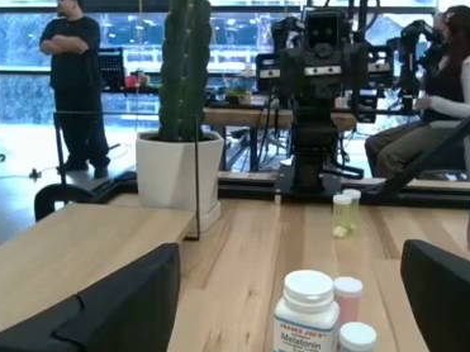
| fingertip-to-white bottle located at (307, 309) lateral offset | right by 0.030 metres |
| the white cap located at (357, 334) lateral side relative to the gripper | right |
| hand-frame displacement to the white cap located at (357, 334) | right by 0.065 metres / down by 0.146 metres / forward by 0.147 metres |
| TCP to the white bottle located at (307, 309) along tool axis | 0.166 metres |
